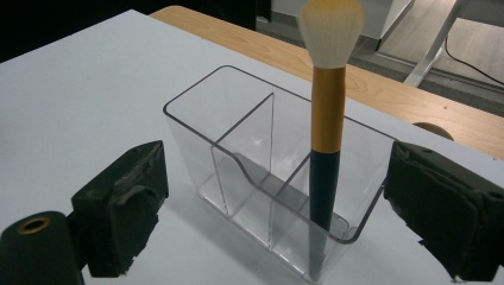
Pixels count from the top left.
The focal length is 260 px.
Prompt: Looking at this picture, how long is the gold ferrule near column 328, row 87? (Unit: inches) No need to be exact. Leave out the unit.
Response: 2

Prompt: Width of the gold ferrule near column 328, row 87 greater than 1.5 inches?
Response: no

